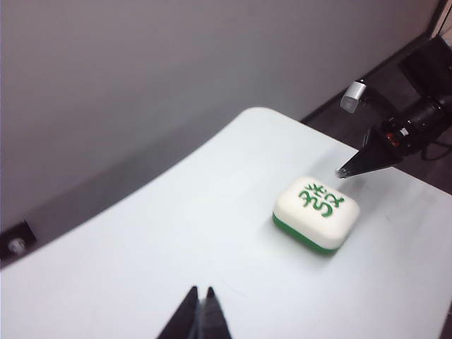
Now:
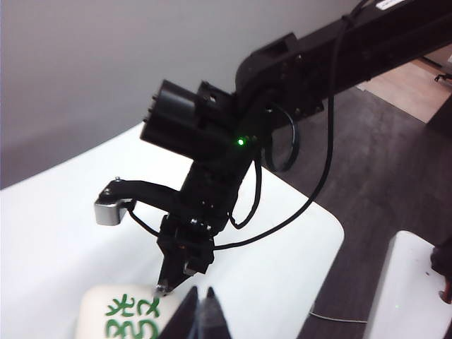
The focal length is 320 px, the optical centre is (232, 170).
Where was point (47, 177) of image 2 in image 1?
[153, 187]
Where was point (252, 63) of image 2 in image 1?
moved
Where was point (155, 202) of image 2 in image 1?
moved
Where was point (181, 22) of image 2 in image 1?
[253, 15]
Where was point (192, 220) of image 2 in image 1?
moved
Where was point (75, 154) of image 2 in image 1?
[170, 161]
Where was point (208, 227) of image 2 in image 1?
moved
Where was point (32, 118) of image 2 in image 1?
[131, 133]
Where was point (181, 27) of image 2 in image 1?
[254, 20]
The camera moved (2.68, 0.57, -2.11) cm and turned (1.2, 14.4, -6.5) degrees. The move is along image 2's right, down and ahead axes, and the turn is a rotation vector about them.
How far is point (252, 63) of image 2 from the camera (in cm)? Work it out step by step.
Same point in image 1: it moved, so can't triangulate
Depth ≈ 29.3 cm
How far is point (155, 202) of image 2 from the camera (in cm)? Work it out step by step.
Same point in image 1: it moved, so can't triangulate
Depth ≈ 32.0 cm
